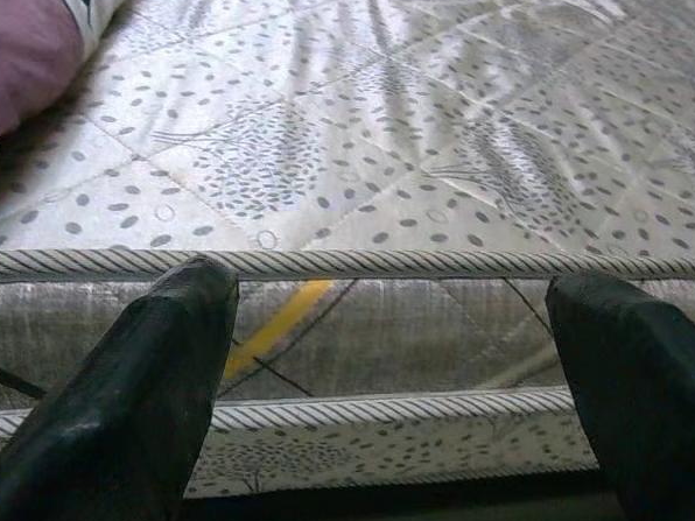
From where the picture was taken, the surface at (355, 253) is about 21.7 centimeters away.
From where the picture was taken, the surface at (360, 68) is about 34.9 centimeters away.
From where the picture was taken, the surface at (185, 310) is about 7.3 centimeters away.
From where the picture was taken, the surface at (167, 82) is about 30.0 centimeters away.
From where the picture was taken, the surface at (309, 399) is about 23.2 centimeters away.
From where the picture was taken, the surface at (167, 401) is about 6.7 centimeters away.
